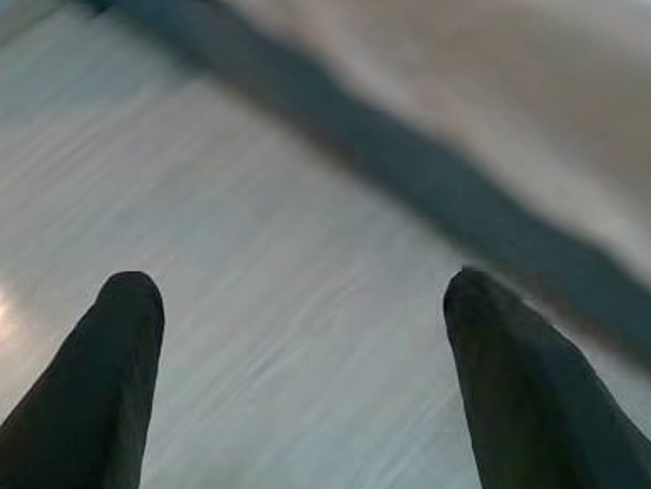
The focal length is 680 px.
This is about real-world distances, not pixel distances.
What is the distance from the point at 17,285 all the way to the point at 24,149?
219mm

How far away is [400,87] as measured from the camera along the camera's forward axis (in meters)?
0.66

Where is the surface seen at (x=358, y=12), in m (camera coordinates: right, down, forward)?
(0.031, -0.214, 0.627)

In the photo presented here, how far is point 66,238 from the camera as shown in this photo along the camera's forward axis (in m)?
0.88

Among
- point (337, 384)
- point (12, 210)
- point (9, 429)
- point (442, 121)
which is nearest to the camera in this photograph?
point (9, 429)

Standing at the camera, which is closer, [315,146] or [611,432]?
[611,432]

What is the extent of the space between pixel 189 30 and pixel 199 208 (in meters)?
0.26

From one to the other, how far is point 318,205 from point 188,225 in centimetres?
17.0

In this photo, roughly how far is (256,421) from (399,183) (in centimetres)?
33.8

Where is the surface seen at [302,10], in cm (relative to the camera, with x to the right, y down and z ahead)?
(-2.3, -23.5, 67.7)

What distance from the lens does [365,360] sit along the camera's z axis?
31.00 inches

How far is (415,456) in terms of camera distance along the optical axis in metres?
0.73

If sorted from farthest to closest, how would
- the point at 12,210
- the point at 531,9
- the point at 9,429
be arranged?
1. the point at 12,210
2. the point at 531,9
3. the point at 9,429

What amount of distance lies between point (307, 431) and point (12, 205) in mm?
503

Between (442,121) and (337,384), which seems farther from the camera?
(337,384)

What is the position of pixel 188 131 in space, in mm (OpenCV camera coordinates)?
(-194, -160, 950)

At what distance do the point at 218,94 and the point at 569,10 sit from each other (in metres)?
0.59

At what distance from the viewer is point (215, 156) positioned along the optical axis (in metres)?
0.93

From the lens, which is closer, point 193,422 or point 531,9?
point 531,9

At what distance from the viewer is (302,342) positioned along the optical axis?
31.54 inches

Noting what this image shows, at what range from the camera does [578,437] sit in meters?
0.07

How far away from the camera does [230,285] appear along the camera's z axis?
0.84 metres

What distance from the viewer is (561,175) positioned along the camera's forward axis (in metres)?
0.60
